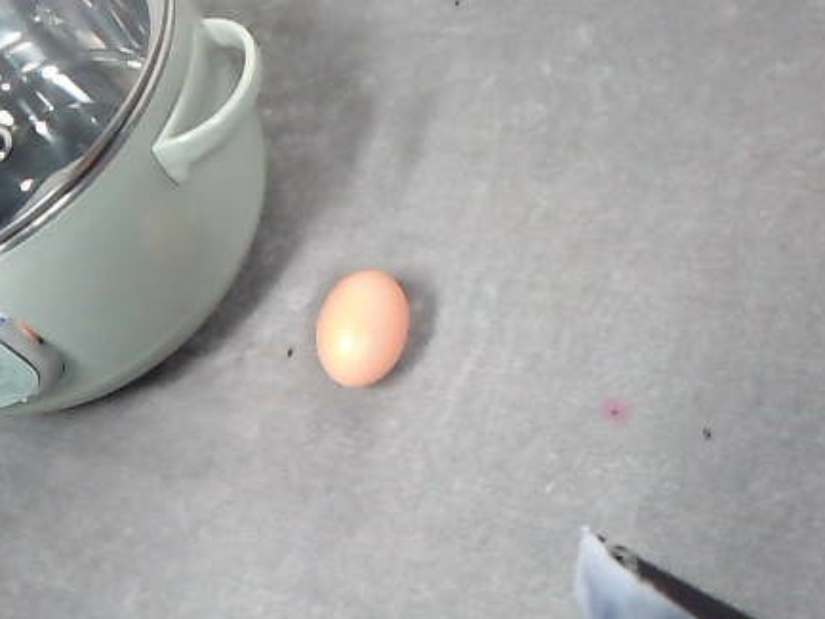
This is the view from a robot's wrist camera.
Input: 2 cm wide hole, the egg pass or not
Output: No.
